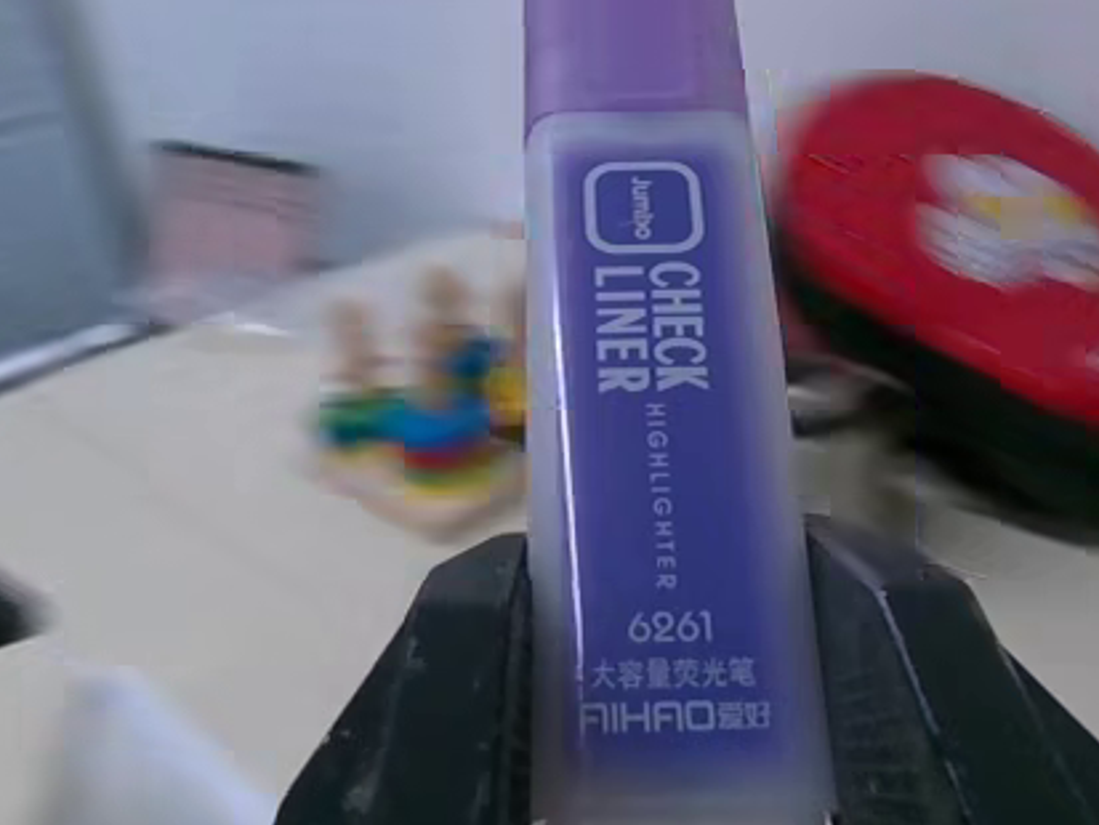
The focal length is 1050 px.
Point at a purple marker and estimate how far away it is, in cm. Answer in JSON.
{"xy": [661, 453], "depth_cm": 9.3}
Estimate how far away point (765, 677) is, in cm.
8.5
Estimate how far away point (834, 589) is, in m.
0.085
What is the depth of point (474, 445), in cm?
51.9
